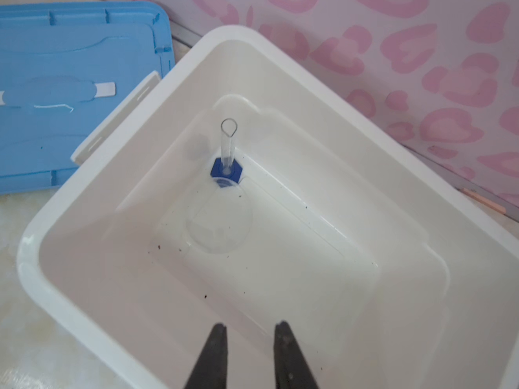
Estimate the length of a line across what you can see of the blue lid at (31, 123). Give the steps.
Actual size ≈ 24.7 cm
Edges: (26, 5), (35, 189)
Size in the image = √((35 − 26)² + (189 − 5)²) = 184 px
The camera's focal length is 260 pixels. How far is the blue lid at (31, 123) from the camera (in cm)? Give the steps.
Distance = focal length × actual size / size in the image = 260 × 24.7 / 184 = 34.9 cm
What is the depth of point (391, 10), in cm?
27.0
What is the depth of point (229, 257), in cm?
34.2
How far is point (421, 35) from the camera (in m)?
0.276
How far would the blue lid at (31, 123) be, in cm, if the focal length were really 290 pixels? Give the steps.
Distance = focal length × actual size / size in the image = 290 × 24.7 / 184 = 38.9 cm
